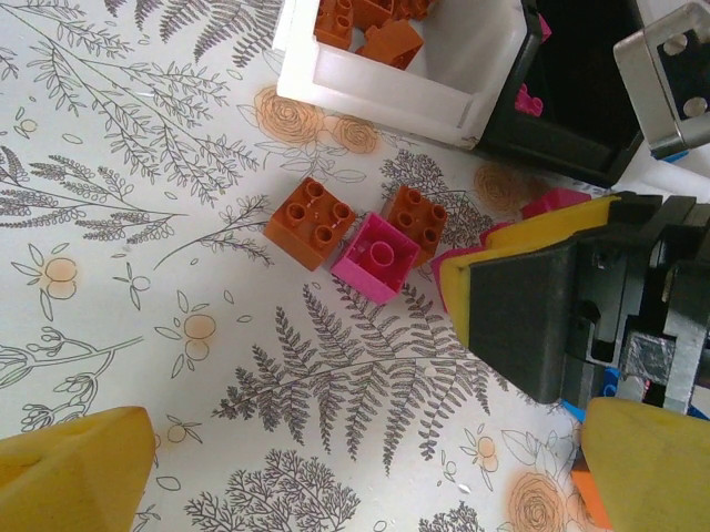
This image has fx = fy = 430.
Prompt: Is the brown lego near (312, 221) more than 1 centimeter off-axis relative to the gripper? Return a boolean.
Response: True

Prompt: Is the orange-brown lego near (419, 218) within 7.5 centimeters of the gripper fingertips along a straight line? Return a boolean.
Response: False

